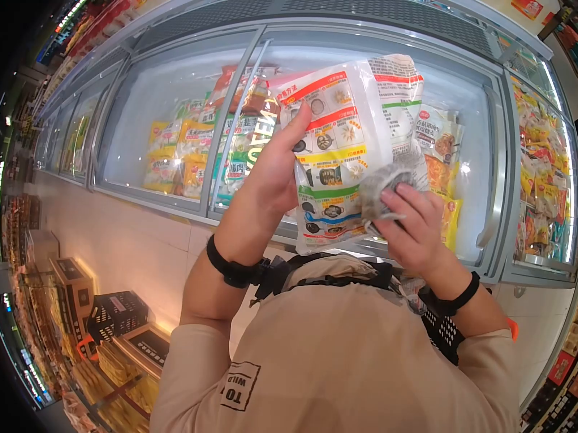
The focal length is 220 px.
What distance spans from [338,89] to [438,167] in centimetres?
73.9

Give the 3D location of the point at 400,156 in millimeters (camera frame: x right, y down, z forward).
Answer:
(118, -66, 212)

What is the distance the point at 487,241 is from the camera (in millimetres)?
409

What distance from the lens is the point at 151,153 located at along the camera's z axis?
87.2 cm

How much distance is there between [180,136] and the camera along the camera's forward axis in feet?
2.866

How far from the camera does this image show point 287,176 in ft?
0.819

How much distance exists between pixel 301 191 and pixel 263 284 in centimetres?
14.6

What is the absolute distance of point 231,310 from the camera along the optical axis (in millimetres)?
308

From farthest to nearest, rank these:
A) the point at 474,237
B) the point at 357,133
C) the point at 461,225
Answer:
the point at 461,225 → the point at 474,237 → the point at 357,133

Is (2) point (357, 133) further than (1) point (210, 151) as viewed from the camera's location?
No

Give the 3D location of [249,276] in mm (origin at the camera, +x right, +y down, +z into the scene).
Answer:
(-54, 79, 290)

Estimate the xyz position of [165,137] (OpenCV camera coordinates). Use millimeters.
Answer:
(-577, -360, 866)

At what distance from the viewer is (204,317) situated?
28.2cm

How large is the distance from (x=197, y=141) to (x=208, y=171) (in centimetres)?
41.7

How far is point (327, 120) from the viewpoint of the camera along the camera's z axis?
216mm

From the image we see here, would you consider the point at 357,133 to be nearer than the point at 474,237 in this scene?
Yes

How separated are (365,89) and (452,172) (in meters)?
0.755

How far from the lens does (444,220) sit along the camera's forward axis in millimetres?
644

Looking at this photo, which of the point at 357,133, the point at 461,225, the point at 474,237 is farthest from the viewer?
the point at 461,225

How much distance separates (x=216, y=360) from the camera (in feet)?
0.705

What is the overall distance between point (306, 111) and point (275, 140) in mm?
46

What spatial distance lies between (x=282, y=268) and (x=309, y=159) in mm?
153
